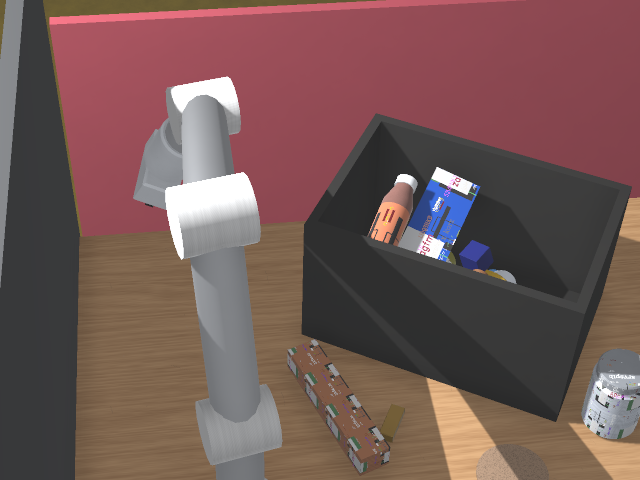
Pixel x=354, y=398 is how far from the jar @ x=613, y=395? No need to be exact. 0.3 metres
Distance of the box @ x=338, y=407 from the lens? No need to be exact. Depth: 1.6 metres.
What distance is the block @ x=476, y=256 from the camera at? No need to be exact. Looks like 1.6 metres.
Where along the depth axis is the jar @ x=613, y=395, counting from the camera? No need to be exact. It's about 1.6 metres away.
Roughly how far is the block @ x=476, y=256 from the box @ x=338, y=407 in the actual scene? No need to be exact. Looks like 0.3 metres.
Distance of pixel x=602, y=66 from the lens? No need to be exact. Maybe 2.1 metres.
How far off is pixel x=511, y=337 from whoever took this picture? No need to be exact. Roughly 1.6 metres.
